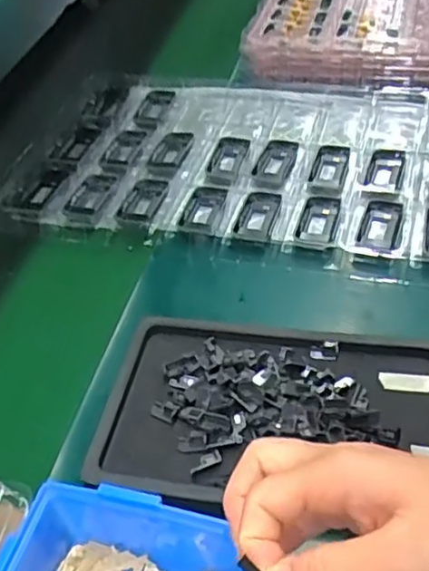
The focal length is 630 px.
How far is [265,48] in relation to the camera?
2.590ft

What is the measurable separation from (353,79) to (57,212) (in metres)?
0.392

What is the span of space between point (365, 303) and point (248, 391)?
0.158m

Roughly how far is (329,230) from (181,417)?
9.88 inches

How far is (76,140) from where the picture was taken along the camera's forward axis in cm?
75.6

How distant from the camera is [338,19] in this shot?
2.755 feet

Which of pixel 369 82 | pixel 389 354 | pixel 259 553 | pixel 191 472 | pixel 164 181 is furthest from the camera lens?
pixel 369 82

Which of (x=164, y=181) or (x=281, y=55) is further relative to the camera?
(x=281, y=55)

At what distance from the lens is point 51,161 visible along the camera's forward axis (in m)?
0.726

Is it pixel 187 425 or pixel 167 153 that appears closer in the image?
pixel 187 425

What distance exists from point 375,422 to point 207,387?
0.125 meters

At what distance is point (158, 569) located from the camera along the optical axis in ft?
1.262

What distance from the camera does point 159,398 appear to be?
1.537 ft

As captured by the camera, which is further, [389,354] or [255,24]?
[255,24]

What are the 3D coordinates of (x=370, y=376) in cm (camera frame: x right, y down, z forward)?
(11.9, 7.0, 46.9)

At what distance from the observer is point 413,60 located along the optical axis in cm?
76.1

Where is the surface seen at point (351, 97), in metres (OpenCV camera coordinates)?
(0.166, -0.227, 0.770)

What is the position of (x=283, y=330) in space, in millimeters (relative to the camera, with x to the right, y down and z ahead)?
(55, 36, 498)

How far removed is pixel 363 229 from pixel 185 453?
0.291 metres

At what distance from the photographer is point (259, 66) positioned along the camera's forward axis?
80.3 cm

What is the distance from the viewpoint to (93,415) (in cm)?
48.3

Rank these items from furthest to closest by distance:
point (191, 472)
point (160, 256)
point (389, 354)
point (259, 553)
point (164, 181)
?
point (164, 181)
point (160, 256)
point (389, 354)
point (191, 472)
point (259, 553)

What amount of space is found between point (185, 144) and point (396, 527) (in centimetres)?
58.1
